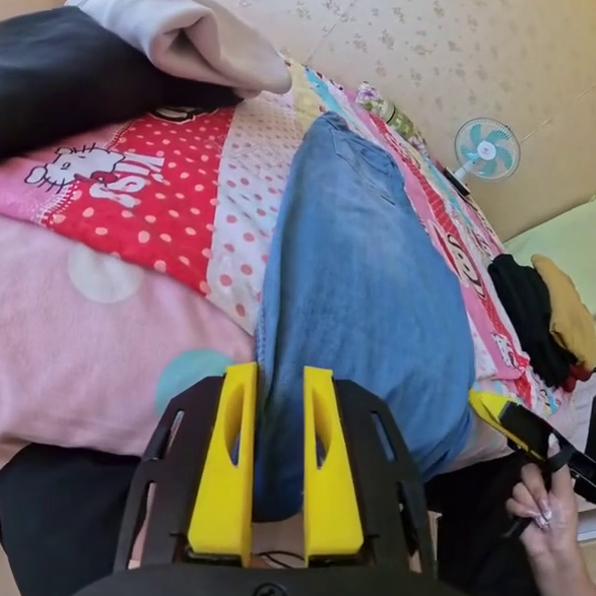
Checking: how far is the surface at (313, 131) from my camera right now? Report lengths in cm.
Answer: 54.7 centimetres
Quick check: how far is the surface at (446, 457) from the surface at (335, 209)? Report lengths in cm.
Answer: 33.2 centimetres
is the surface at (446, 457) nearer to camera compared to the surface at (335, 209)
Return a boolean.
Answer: True
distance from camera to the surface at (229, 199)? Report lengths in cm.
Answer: 28.7 centimetres
